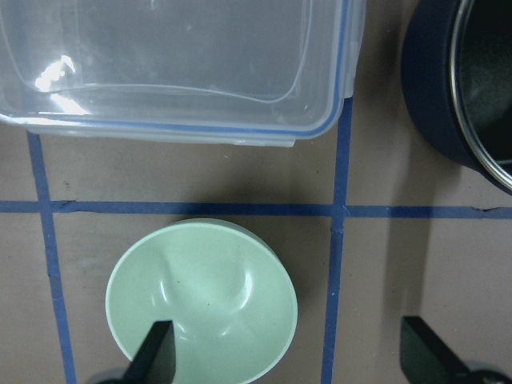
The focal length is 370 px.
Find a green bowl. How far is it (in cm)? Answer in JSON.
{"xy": [205, 275], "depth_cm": 31.3}
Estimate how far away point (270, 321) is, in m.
0.290
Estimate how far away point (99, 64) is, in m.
0.264
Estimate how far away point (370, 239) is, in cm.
30.5
